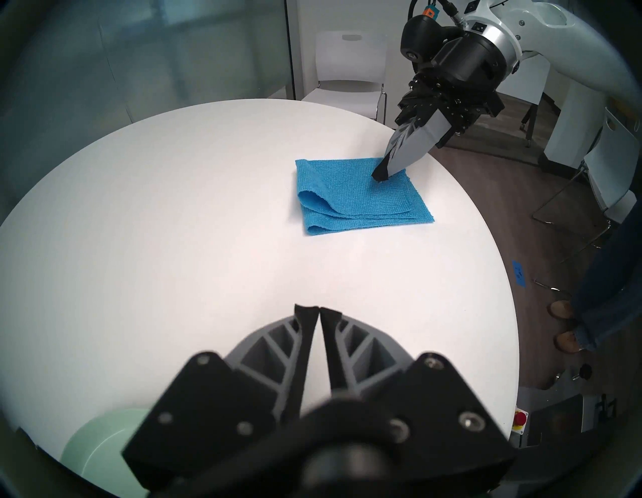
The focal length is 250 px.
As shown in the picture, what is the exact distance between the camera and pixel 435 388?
0.06m

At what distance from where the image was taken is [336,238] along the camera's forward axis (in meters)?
0.25

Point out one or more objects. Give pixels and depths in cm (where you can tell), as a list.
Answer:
- mint-green plate [101, 441]
- blue napkin [347, 189]: 29.1 cm

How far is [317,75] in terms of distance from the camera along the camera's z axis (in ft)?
5.06

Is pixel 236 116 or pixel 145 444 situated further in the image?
pixel 236 116

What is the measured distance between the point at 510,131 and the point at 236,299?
9.649 ft

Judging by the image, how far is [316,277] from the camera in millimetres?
221

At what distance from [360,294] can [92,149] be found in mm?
692

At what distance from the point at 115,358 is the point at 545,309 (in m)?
1.42

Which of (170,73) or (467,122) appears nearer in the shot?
(467,122)

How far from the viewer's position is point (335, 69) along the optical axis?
1.48m

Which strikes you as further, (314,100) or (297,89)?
(297,89)

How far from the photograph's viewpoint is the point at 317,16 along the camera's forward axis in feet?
4.43

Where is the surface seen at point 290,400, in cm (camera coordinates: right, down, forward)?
(-0.8, 4.2, 6.3)

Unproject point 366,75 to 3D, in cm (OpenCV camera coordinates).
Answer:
(30.4, -111.0, 147.0)

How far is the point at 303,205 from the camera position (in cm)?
26.9

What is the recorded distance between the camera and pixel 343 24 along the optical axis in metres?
1.36

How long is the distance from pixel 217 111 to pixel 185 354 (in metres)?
0.55
